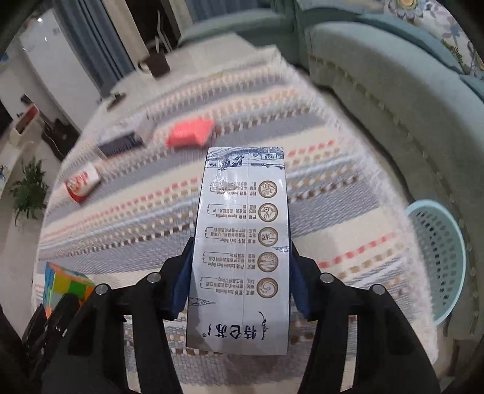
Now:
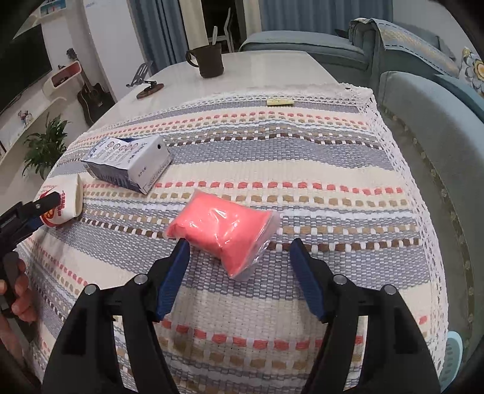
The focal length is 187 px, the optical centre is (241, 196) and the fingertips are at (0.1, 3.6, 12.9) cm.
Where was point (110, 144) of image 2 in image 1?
[111, 131]
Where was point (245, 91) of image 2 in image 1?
[190, 76]
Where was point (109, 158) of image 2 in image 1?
[117, 134]
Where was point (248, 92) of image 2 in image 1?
[192, 76]
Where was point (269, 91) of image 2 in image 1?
[207, 70]
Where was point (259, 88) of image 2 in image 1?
[199, 71]
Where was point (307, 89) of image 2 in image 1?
[230, 61]
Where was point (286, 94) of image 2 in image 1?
[218, 69]
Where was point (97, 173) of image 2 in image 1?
[107, 150]
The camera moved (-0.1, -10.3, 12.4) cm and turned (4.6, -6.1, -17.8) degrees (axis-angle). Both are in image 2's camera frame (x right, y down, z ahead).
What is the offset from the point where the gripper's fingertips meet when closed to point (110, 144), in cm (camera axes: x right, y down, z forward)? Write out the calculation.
Match in image 1: (111, 131)
Lens distortion: too large to triangulate
Depth ≈ 19.9 cm
Right of the camera ≈ -17.7 cm
Down from the camera ≈ -7.1 cm
Offset = (right, down, depth) − fingertips = (-17.7, -7.1, 19.9) − (0.1, 3.6, 12.9) = (-17.8, -10.7, 7.0) cm
Between the fingers? no
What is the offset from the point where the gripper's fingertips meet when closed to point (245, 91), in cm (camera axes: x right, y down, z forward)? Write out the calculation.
Match in image 1: (190, 76)
Lens distortion: too large to triangulate
Depth ≈ 28.0 cm
Right of the camera ≈ 0.7 cm
Down from the camera ≈ -17.7 cm
Offset = (right, down, depth) − fingertips = (0.7, -17.7, 28.0) − (0.1, 3.6, 12.9) = (0.6, -21.3, 15.1) cm
Between the fingers? no
